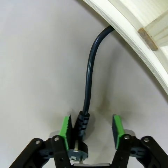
**Along the viewing direction, how far away is the round black plug at <82, 121>?**
I'd estimate 13.9 centimetres.

**What is the distance between the camera and point <80, 125>?**
Its depth is about 14.0 centimetres.

**I'm trying to figure out if point <109, 33> or point <76, 97> is closer to the camera. Which?**
Point <109, 33>, it seems.

**Please identify which of point <88, 135> and point <68, 11> is nearest the camera.**
Point <68, 11> is in front.

**camera to point <67, 125> distance pls**
About 12.6 centimetres.

**Let me know the depth of point <51, 20>.**
Approximately 14.4 centimetres.

**What is the direct line distance between point <67, 125> and the round black plug at <82, 121>?**
Roughly 2.0 centimetres.

